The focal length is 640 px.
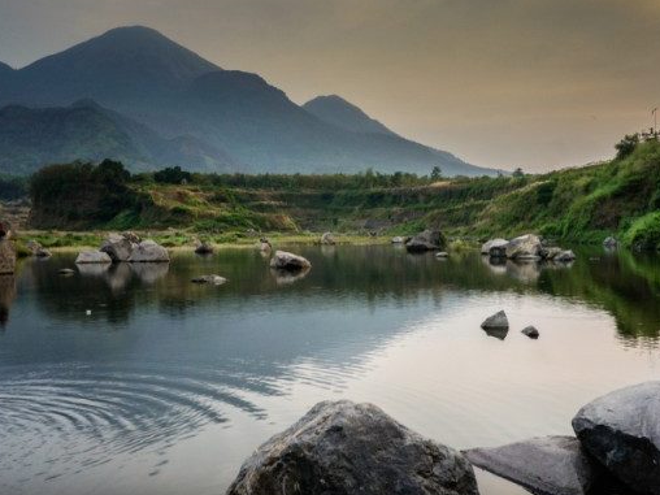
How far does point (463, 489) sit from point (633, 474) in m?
2.62

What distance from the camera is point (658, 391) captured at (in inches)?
362

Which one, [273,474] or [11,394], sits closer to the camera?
[273,474]

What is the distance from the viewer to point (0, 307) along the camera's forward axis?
31.3 m

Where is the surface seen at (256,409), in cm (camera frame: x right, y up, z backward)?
(-156, -350, -1381)

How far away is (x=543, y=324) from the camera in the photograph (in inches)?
960

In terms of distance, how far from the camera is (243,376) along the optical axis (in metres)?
16.9

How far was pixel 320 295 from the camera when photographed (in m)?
35.1

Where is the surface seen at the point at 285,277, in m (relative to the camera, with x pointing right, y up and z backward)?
(-3.15, -2.16, -46.25)

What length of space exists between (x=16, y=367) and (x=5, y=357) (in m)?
1.57

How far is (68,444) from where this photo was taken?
11898 millimetres

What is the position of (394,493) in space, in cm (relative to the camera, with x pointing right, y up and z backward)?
(83, -313, -799)

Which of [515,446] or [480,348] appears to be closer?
[515,446]

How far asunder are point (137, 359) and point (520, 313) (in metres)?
16.3

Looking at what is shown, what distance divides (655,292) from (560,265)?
23.1 meters

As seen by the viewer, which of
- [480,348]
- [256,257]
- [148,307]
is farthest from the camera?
[256,257]

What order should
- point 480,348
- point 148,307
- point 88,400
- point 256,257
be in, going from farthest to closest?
1. point 256,257
2. point 148,307
3. point 480,348
4. point 88,400

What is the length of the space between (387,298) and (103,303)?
14.3 m

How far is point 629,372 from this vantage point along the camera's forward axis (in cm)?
1592

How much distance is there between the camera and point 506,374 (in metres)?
16.5

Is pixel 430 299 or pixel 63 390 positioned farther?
pixel 430 299

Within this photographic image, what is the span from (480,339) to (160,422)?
12.2 m

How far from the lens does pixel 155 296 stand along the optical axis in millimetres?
35020
